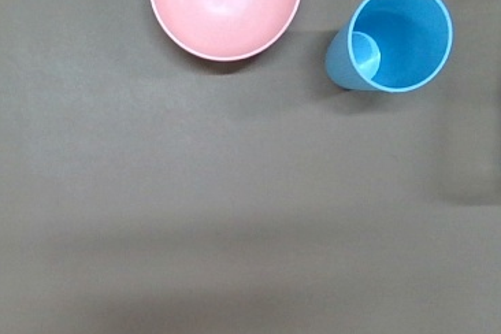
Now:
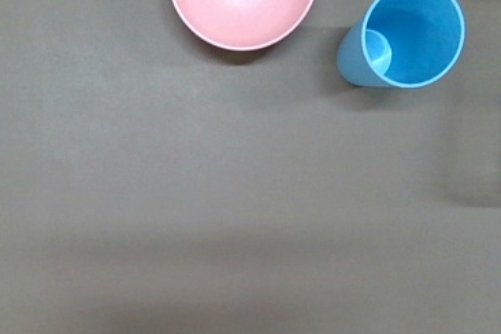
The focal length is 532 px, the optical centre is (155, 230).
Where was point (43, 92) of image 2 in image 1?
[29, 110]
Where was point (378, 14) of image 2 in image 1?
[364, 17]
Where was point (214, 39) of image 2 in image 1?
[199, 49]
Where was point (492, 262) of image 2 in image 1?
[491, 260]
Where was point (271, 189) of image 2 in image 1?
[265, 197]
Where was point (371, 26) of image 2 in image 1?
[358, 29]
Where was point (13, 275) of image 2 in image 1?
[8, 296]
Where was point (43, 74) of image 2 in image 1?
[29, 92]
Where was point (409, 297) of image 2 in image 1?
[409, 299]
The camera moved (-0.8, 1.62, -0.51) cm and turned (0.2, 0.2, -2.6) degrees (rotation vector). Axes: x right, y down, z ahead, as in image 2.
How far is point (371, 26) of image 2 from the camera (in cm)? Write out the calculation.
Match in image 1: (358, 29)
Lens distortion: small
Without the rotation = (358, 29) rotated by (-0.2, -0.2, 2.6) degrees = (364, 41)
Parallax in y = 41 - 26 = 15 px
Pixels from centre = 41 - 230 = -189 px
Depth = (focal length * move down - pixels from centre * move ahead) / parallax = (532 * 1.62 - (-189) * (-0.51)) / 15 = (861.84 - 96.39) / 15 = 765.45 / 15 = 51.0 cm
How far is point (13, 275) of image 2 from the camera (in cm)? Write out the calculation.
Match in image 1: (8, 296)
Lens distortion: small
Without the rotation = (8, 296) rotated by (-0.2, -0.2, 2.6) degrees = (3, 291)
Parallax in y = 291 - 275 = 16 px
Pixels from centre = 291 - 230 = 61 px
Depth = (focal length * move down - pixels from centre * move ahead) / parallax = (532 * 1.62 - 61 * (-0.51)) / 16 = (861.84 - (-31.11)) / 16 = 892.95 / 16 = 55.8 cm
